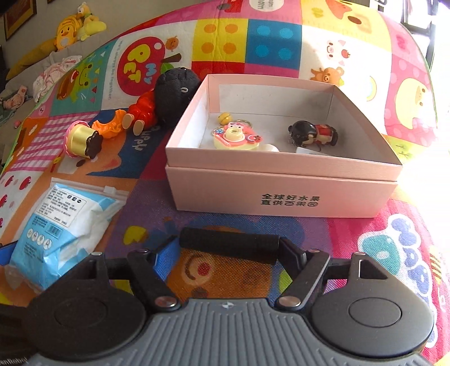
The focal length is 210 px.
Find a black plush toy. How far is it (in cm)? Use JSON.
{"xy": [177, 85], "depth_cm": 23.5}
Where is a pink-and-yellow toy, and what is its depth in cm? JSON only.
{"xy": [236, 135], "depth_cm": 22.3}
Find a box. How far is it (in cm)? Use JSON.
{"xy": [353, 182], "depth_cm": 14.2}
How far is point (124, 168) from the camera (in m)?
0.23
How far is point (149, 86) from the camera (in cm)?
35.1
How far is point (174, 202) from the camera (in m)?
0.20
